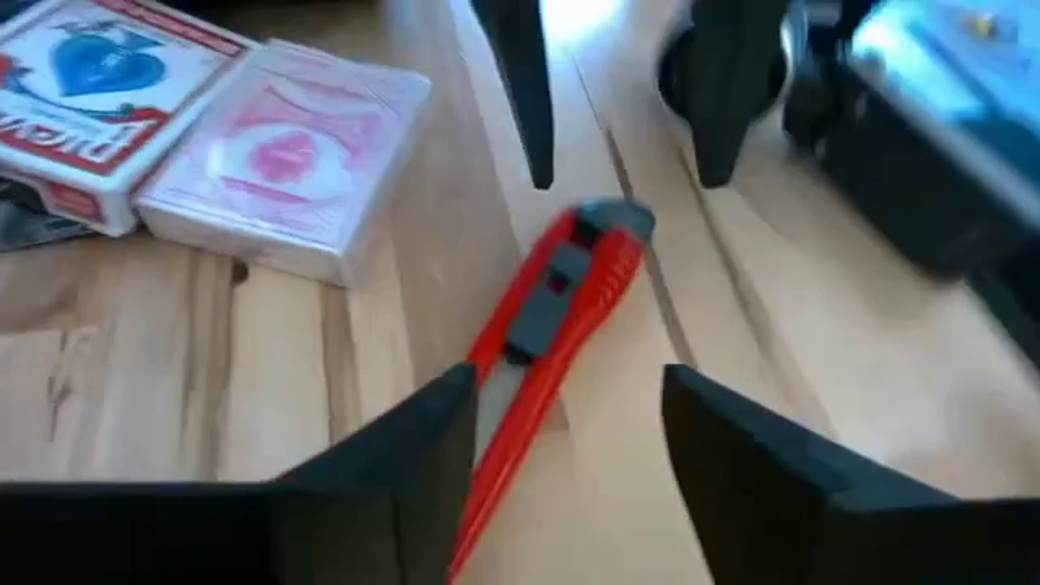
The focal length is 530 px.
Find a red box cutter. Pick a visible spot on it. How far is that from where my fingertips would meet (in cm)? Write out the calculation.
Where the fingertips would meet: at (573, 389), depth ≈ 11.0 cm
Red box cutter: at (579, 267), depth ≈ 18.8 cm
Ahead = object depth - fingertip depth = 18.8 - 11.0 = 7.8 cm
Right of the fingertips ≈ 0.9 cm
Down from the fingertips ≈ -3.0 cm
Total distance = sqrt(ahead^2 + right^2 + down^2) = sqrt(7.8^2 + 0.9^2 + (-3.0)^2) = 8.4 cm
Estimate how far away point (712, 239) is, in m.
0.23
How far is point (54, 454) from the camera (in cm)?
14.2
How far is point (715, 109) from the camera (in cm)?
13.9
